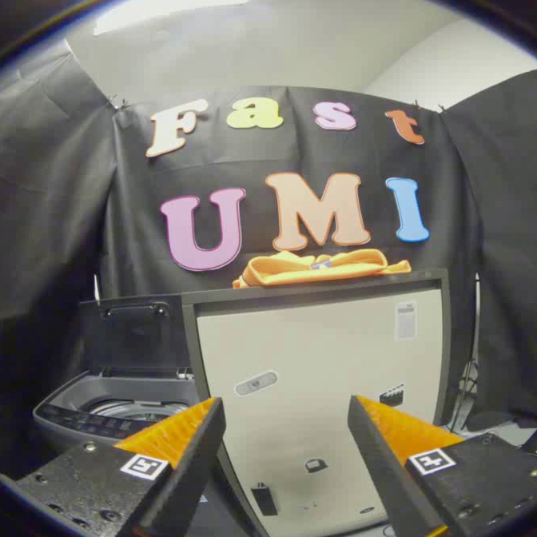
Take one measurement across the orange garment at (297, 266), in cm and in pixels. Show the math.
Physical size: about 18.6 cm
Endpoints: (243, 272), (385, 258)
Size in the image = sqrt((385 - 243)^2 + (272 - 258)^2) = 143 px
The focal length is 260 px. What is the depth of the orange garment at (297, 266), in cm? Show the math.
Depth = focal length * physical size / size in the image = 260 * 18.6 / 143 = 33.8 cm
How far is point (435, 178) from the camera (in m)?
0.881
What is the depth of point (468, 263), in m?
0.906
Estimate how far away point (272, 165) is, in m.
0.803
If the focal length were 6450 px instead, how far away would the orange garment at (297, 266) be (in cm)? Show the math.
Depth = focal length * physical size / size in the image = 6450 * 18.6 / 143 = 839.0 cm
